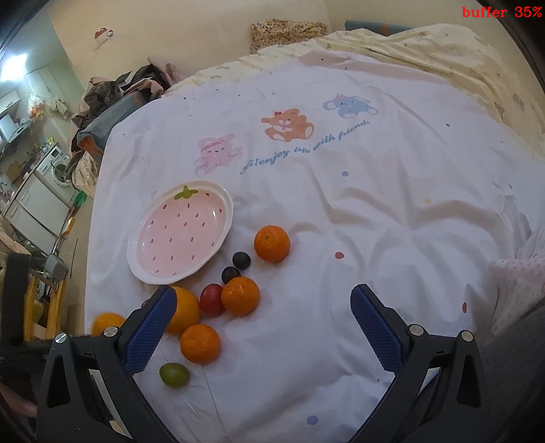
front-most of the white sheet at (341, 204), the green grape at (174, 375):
the green grape
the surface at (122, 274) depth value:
28.5 centimetres
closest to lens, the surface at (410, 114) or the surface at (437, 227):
the surface at (437, 227)
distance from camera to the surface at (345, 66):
55.9 centimetres
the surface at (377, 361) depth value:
14.3 centimetres
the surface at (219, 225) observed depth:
30.9 centimetres
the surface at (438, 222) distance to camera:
19.6 centimetres
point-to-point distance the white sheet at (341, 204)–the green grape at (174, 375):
28.8 centimetres
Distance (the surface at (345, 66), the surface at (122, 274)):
89.1 centimetres
